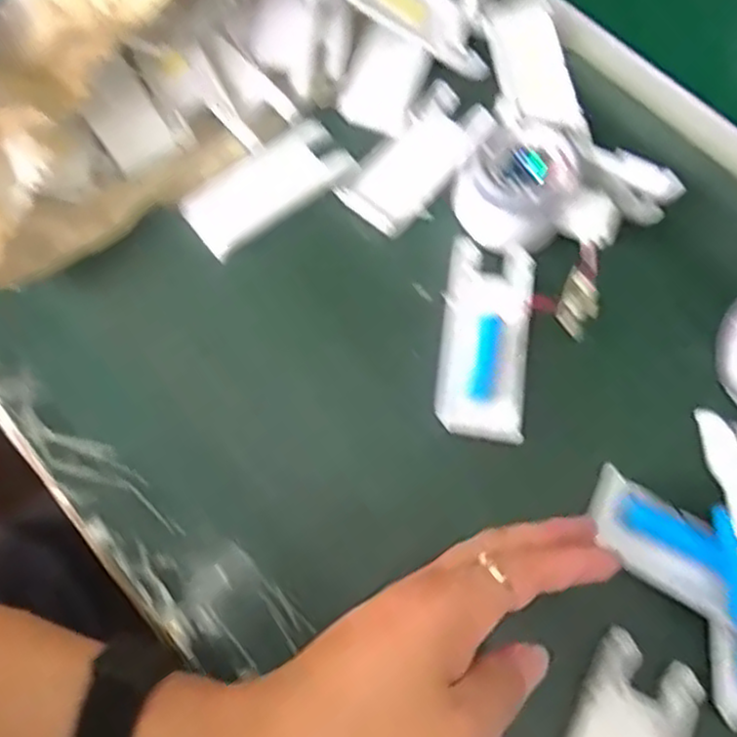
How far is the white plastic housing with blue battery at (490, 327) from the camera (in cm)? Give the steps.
Opposite edges: (467, 237), (454, 435)
Real size ~ 10.6 cm
Size in the image = sqrt((467 - 454)**2 + (435 - 237)**2) = 198 px
Focal length ~ 720 px
Distance from the camera = focal length * real size / size in the image = 720 * 10.6 / 198 = 38.5 cm
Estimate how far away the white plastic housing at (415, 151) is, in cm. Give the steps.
Opposite edges: (477, 104), (367, 223)
Real size ~ 9.6 cm
Size in the image = sqrt((477 - 367)**2 + (223 - 104)**2) = 162 px
Distance from the camera = focal length * real size / size in the image = 720 * 9.6 / 162 = 42.7 cm
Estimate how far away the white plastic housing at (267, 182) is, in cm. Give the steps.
Opposite edges: (194, 233), (332, 139)
Real size ~ 9.8 cm
Size in the image = sqrt((332 - 194)**2 + (233 - 139)**2) = 167 px
Distance from the camera = focal length * real size / size in the image = 720 * 9.8 / 167 = 42.3 cm
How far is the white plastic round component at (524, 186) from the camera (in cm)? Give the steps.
Opposite edges: (533, 121), (532, 253)
Real size ~ 7.2 cm
Size in the image = sqrt((533 - 532)**2 + (253 - 121)**2) = 132 px
Distance from the camera = focal length * real size / size in the image = 720 * 7.2 / 132 = 39.3 cm
